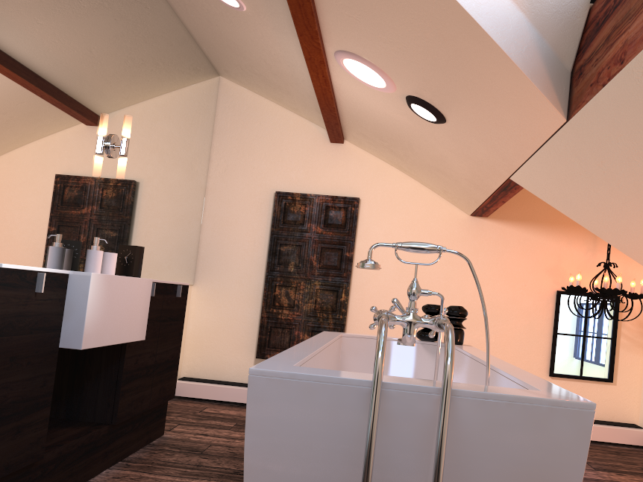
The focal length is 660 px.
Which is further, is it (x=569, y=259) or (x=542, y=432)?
(x=569, y=259)

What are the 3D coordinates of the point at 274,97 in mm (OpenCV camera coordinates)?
(-361, -1089, 5083)

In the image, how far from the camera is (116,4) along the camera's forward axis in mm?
3344

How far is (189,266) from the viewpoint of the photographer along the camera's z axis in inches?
194

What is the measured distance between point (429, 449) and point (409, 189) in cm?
364

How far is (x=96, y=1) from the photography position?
313 centimetres

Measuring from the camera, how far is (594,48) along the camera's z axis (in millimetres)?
2207

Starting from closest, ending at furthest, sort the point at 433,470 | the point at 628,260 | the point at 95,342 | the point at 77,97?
the point at 433,470
the point at 95,342
the point at 77,97
the point at 628,260

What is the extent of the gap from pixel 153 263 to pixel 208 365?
3.99 feet

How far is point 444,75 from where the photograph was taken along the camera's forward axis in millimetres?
2781

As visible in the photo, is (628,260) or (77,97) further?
(628,260)

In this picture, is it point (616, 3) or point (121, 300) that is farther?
point (121, 300)

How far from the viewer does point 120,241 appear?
3.61 meters

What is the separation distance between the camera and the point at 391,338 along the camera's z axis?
3575 mm

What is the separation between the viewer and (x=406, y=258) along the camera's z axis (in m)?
4.98

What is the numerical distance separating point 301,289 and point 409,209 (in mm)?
1014

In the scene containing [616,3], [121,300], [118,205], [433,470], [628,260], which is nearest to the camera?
[433,470]

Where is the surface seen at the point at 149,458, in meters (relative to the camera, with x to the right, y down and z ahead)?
(-0.82, 1.04, 3.12)

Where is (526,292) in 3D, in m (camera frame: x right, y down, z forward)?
(1.52, 0.38, 4.88)

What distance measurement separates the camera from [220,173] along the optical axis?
5195mm

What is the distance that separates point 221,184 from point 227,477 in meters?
2.74

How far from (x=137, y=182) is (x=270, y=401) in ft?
8.24

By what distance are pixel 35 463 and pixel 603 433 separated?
3758 millimetres
